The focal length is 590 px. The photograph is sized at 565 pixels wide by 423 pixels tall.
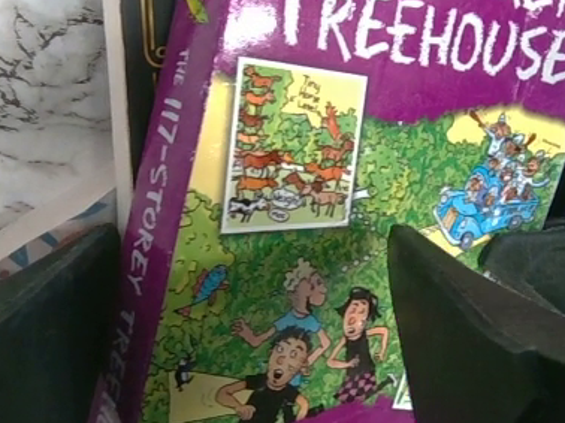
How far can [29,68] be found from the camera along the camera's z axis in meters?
0.152

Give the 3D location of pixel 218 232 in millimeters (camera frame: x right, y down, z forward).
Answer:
(-13, 4, 124)

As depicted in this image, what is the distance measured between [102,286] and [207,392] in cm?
3.4

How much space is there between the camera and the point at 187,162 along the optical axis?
0.119 m

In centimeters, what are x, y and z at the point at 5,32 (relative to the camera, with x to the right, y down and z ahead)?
(-7.2, -4.6, 14.7)

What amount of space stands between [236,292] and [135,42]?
0.061m

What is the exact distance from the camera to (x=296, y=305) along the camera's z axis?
0.471ft

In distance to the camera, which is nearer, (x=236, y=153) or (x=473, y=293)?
(x=473, y=293)

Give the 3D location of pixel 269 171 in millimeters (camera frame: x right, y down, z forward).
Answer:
(-3, -9, 128)

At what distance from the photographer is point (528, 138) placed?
0.179 meters

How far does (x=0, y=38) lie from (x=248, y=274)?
0.291ft

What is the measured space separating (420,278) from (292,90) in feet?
0.158

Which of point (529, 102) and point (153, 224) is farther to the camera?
point (529, 102)

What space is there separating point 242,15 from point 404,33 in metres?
0.046

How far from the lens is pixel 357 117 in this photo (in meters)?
0.140

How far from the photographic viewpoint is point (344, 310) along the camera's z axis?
15.2 cm

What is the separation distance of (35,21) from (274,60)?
0.234ft

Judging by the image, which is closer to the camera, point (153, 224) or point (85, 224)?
point (153, 224)

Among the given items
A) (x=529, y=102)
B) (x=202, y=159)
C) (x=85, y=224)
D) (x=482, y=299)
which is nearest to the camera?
(x=482, y=299)

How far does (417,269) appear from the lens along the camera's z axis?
0.398 ft

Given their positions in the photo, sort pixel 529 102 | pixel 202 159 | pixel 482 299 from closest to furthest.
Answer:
pixel 482 299 → pixel 202 159 → pixel 529 102

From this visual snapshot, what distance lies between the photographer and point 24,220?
160 millimetres

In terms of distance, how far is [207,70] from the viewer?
0.117m
